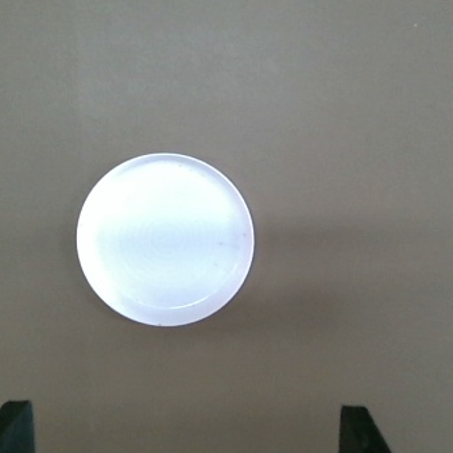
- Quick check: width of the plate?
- 7.3in
